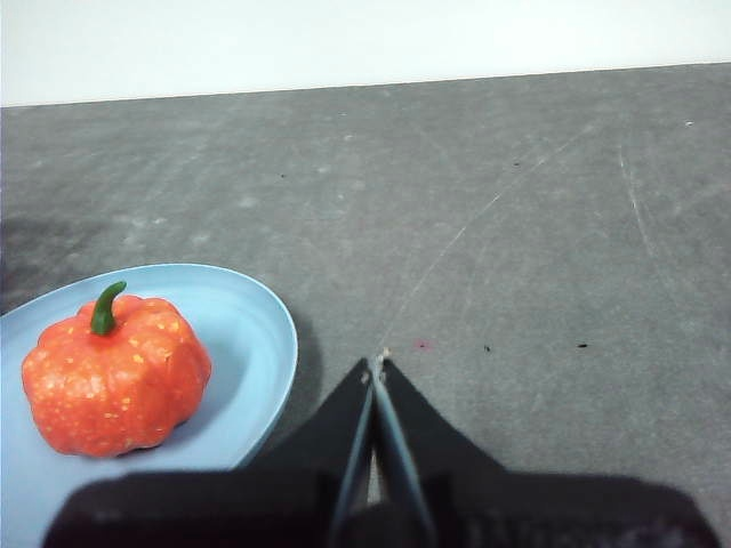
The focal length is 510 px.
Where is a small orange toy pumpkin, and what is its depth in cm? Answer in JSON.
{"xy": [115, 373], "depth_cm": 22.3}
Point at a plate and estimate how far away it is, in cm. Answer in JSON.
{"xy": [240, 320], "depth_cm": 31.8}
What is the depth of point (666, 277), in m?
0.331
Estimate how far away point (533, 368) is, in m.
0.279
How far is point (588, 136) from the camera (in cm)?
51.6
